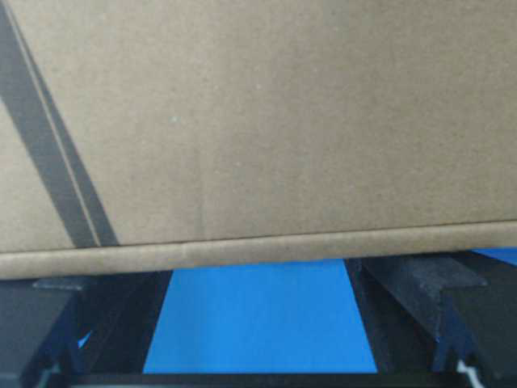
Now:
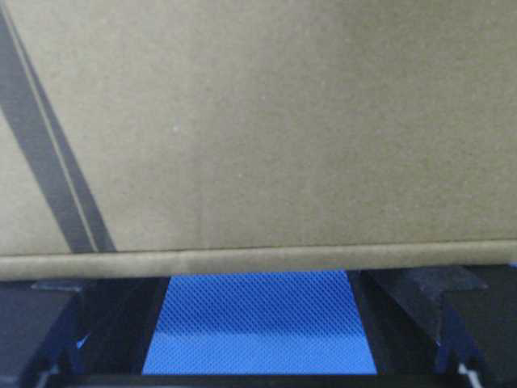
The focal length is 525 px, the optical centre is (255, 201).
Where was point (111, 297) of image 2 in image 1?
on the gripper
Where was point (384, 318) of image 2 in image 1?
on the gripper
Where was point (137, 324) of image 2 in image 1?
on the gripper
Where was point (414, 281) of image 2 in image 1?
on the gripper
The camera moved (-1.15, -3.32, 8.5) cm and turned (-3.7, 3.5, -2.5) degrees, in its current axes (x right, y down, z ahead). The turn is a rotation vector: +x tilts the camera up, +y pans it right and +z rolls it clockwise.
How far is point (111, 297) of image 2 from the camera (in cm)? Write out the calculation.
In image 1: it moves with the camera, so can't triangulate
Estimated depth ≈ 10.3 cm
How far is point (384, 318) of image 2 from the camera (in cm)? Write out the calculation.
In image 1: it moves with the camera, so can't triangulate
Estimated depth ≈ 12.5 cm
